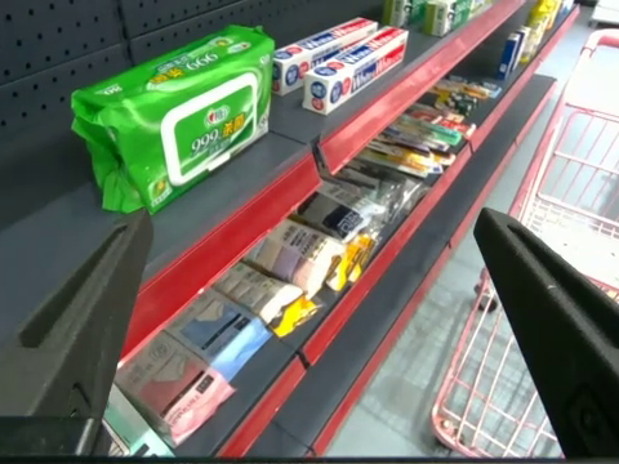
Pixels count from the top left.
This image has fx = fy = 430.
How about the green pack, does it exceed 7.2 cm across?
Yes
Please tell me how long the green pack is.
18.4 cm
